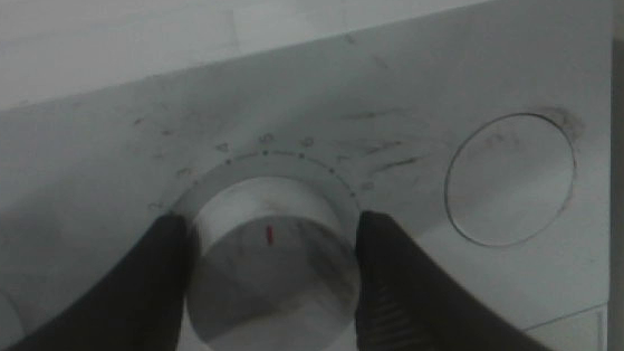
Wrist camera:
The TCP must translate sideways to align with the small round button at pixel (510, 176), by 0.060 m right.
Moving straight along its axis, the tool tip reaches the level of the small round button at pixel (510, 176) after 0.020 m.
